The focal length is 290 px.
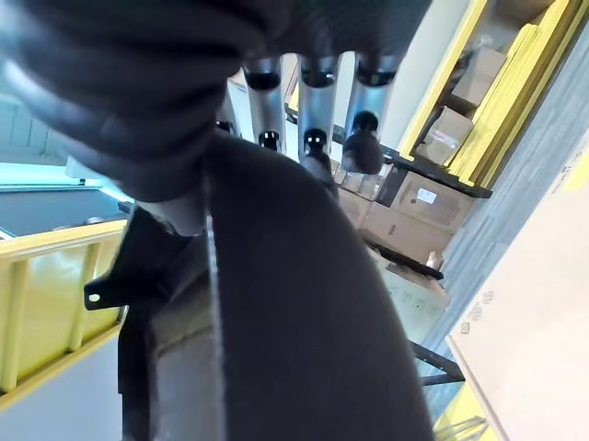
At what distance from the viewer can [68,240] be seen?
0.587 metres

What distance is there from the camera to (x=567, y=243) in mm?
315

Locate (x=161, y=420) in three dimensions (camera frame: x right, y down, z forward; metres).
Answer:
(-0.054, 0.085, 0.134)

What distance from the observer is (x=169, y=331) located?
4.94 inches

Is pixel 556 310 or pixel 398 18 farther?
pixel 556 310

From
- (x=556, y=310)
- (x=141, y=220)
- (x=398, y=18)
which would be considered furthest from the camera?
(x=556, y=310)

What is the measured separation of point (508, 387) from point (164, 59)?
39.3 centimetres

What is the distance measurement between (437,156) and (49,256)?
6.138 ft

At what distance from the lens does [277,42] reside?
73 mm

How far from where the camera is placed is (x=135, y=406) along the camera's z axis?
0.146m

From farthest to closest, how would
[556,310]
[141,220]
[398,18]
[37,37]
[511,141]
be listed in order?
1. [511,141]
2. [556,310]
3. [141,220]
4. [398,18]
5. [37,37]

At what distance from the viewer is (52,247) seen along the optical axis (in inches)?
22.36

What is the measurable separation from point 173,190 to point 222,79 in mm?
28

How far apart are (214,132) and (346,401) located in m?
0.068

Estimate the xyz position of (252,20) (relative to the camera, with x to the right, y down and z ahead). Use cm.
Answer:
(-0.6, -4.4, 6.0)

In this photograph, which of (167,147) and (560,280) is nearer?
(167,147)

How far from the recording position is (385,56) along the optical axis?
0.089 m

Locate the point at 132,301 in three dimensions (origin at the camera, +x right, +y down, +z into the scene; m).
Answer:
(-0.066, 0.030, 0.132)

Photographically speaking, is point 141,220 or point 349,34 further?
point 141,220

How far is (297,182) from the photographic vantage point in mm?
73

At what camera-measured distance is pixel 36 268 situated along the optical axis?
585 mm

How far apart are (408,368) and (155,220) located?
8.8cm

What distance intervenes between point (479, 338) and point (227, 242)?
429 mm
